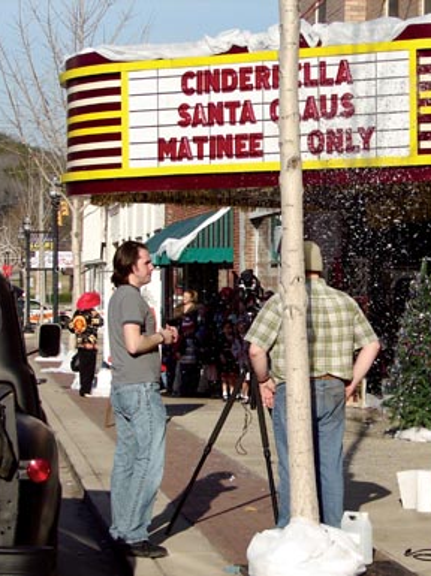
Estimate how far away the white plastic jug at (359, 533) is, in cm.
751.6
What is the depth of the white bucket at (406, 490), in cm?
961.7
